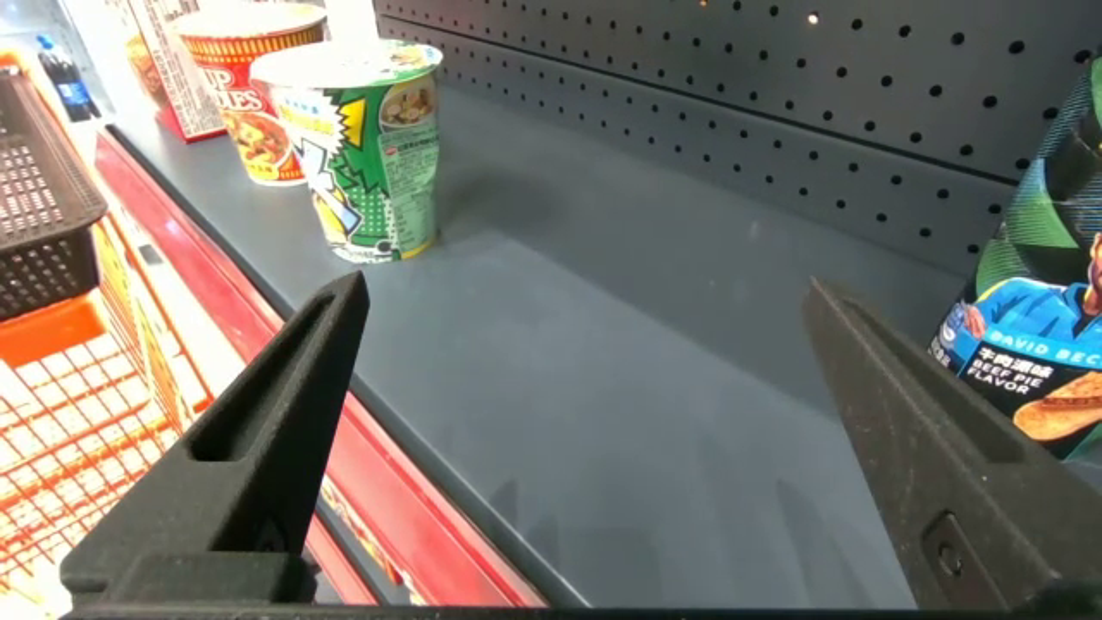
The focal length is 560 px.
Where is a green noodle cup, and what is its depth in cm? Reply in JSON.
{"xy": [350, 93], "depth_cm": 26.4}
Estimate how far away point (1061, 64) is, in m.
0.263
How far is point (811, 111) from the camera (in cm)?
35.0
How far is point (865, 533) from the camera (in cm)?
19.9
